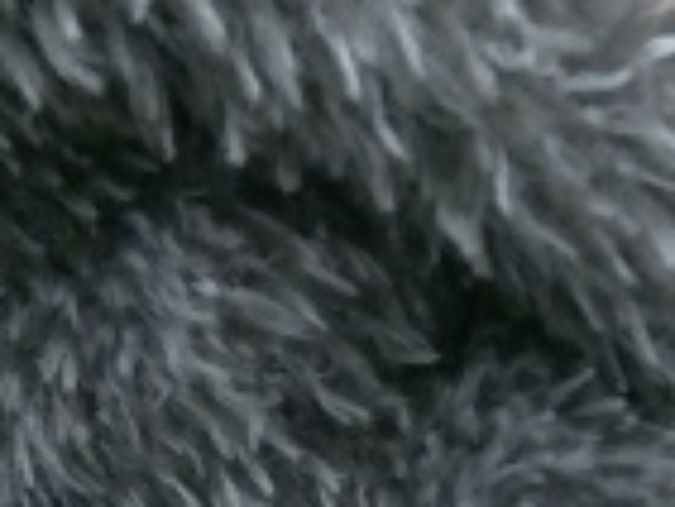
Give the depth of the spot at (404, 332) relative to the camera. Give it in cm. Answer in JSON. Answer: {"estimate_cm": 6.6}
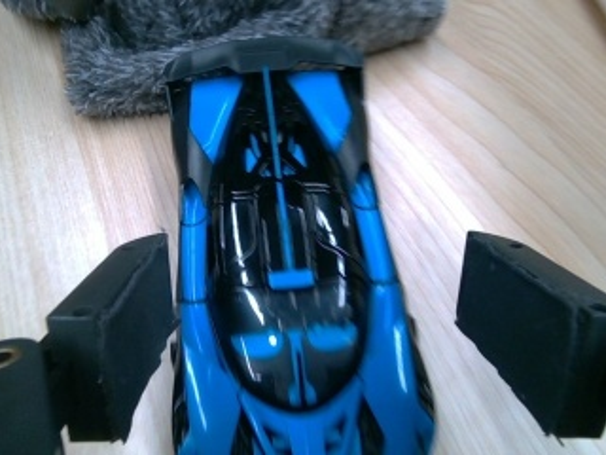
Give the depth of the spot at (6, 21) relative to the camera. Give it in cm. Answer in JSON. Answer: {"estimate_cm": 18.5}
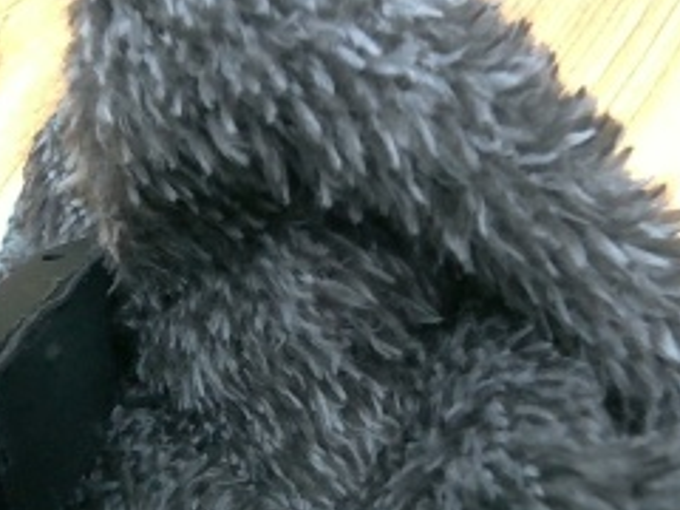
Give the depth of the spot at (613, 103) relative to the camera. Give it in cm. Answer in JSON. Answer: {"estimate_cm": 12.5}
